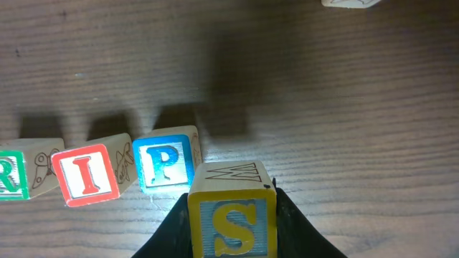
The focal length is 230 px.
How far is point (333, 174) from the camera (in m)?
0.150
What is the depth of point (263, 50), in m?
0.138
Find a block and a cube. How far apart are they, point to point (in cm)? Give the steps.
Block: pixel (232, 196), depth ~ 7.7 cm
Cube: pixel (27, 175), depth ~ 12.1 cm
Difference in the image plane ~ 10.7 cm
Depth difference = 12.1 - 7.7 = 4.4 cm
Distance = sqrt(difference in the image plane**2 + depth difference**2) = sqrt(10.7**2 + 4.4**2) = 11.6 cm
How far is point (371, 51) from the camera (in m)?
0.137
